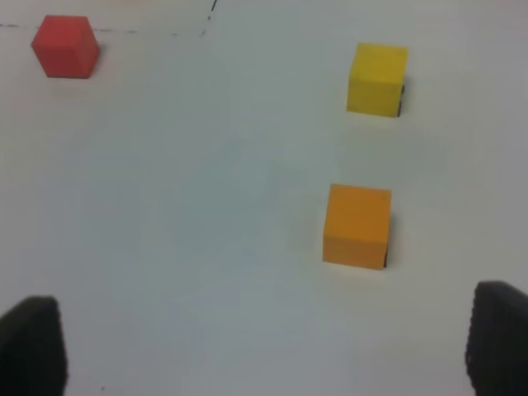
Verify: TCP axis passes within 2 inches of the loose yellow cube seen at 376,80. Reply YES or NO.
NO

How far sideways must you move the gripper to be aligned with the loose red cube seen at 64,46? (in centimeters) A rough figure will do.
left 15 centimeters

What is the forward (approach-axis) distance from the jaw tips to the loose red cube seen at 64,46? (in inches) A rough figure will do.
14 inches

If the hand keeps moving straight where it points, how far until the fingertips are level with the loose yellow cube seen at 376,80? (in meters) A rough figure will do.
0.32 meters

